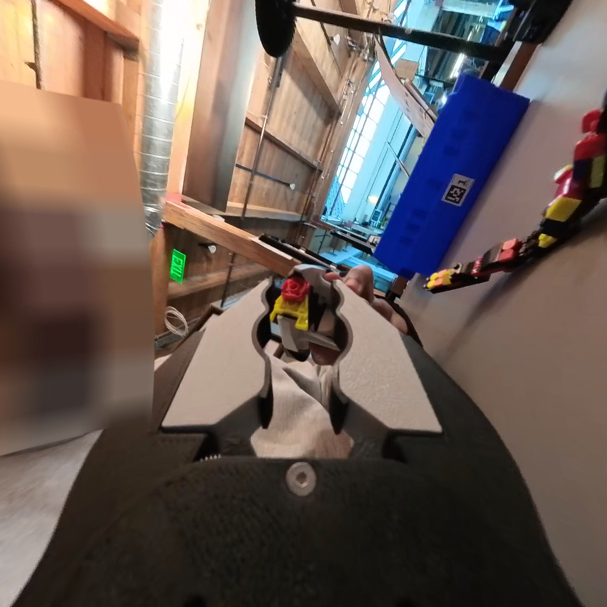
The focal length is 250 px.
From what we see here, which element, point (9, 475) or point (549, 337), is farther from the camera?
point (9, 475)

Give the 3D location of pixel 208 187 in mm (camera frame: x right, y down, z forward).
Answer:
(-905, -1111, 2435)

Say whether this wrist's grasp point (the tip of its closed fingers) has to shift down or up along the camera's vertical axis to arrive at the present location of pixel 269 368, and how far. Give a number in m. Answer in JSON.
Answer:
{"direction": "down", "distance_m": 0.034}

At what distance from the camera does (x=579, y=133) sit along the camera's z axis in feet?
0.567

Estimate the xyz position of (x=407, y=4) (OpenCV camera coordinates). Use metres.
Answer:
(1.936, -5.545, 4.720)

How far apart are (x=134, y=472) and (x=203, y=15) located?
10.053 feet

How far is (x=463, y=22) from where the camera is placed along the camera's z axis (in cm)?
425.7

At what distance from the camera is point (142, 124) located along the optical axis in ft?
5.953

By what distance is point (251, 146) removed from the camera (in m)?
3.980

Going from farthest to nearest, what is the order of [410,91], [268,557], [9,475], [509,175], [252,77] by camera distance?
[252,77], [410,91], [509,175], [9,475], [268,557]

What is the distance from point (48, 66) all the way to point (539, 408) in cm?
302.5

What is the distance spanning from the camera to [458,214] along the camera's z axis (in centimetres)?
39.6

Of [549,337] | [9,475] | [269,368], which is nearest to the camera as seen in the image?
[269,368]

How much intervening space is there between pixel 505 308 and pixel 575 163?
0.081m

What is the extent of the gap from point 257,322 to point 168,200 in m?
2.750

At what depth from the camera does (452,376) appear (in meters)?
0.184

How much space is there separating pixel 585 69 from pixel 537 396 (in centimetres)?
30.1

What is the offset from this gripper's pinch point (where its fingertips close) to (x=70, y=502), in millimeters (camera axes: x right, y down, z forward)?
(-46, 53, -103)

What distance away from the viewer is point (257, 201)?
475.9 centimetres

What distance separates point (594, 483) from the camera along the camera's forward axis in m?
0.071

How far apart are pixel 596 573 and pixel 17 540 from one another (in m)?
0.285

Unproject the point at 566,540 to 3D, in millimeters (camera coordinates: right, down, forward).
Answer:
(73, 66, 71)

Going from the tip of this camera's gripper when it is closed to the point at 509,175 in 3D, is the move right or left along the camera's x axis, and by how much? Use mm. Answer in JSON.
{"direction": "right", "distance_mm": 226}

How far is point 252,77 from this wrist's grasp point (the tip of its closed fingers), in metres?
2.677

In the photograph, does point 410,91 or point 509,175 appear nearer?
point 509,175

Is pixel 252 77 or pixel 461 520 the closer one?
pixel 461 520

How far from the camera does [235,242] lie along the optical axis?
2243mm
